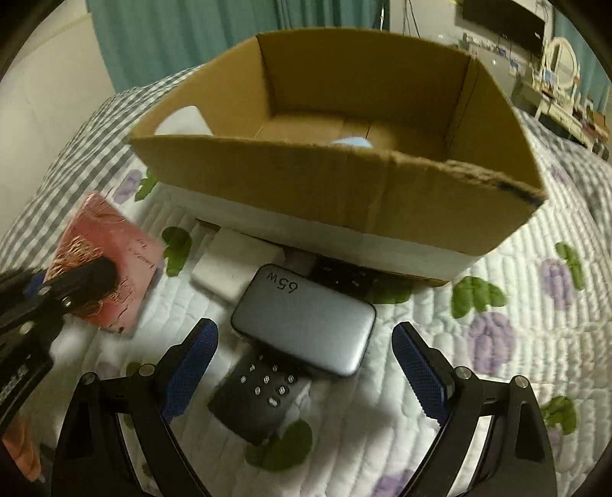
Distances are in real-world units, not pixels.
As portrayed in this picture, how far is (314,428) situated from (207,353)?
0.263 ft

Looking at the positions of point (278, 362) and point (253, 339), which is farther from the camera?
point (278, 362)

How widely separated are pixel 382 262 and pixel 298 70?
219 mm

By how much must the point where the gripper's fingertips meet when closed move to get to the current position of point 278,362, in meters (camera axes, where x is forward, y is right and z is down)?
(0.005, -0.018, 0.028)

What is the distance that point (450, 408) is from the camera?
0.179 feet

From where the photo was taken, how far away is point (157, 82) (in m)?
0.27

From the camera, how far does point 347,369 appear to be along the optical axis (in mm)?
99

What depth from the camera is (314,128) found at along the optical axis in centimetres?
22.9

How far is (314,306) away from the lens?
11.3 centimetres

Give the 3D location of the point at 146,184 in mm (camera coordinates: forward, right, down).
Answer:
(208, -175, -79)

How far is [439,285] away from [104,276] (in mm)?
213

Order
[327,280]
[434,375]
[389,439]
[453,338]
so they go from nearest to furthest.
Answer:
[434,375]
[389,439]
[453,338]
[327,280]

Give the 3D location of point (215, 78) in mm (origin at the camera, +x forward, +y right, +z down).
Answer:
(146, -76, -150)

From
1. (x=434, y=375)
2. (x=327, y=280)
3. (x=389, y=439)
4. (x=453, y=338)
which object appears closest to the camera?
(x=434, y=375)

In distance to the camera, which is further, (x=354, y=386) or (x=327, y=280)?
(x=327, y=280)

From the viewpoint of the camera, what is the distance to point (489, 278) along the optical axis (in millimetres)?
134

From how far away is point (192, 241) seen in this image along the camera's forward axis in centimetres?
18.7

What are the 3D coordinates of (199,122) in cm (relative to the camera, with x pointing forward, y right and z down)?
(11.7, -6.5, -8.2)

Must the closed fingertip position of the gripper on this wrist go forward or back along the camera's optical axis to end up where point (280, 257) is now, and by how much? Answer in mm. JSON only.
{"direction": "forward", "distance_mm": 30}

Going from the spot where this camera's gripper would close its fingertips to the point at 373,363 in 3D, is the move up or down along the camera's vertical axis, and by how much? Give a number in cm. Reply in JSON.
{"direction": "down", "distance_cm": 2.9}

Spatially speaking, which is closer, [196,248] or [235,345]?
[235,345]

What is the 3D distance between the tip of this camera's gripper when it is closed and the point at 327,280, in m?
0.04

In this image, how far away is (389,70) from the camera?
0.17m

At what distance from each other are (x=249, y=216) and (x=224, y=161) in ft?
0.14

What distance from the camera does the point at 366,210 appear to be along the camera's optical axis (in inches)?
3.57

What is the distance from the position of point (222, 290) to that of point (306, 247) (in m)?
0.06
